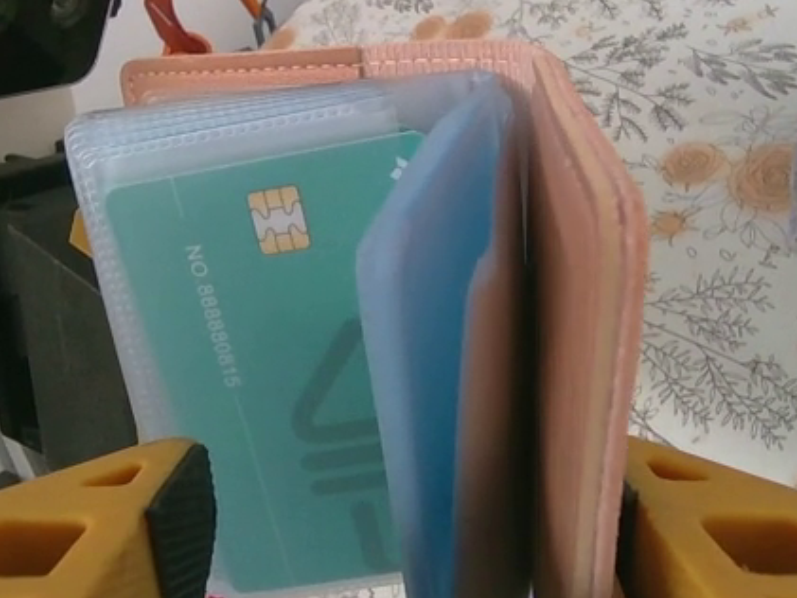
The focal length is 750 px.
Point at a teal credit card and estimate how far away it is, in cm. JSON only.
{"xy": [237, 252], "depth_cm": 11.6}
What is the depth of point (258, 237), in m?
0.116
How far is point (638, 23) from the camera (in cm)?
46.5
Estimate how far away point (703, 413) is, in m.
0.312
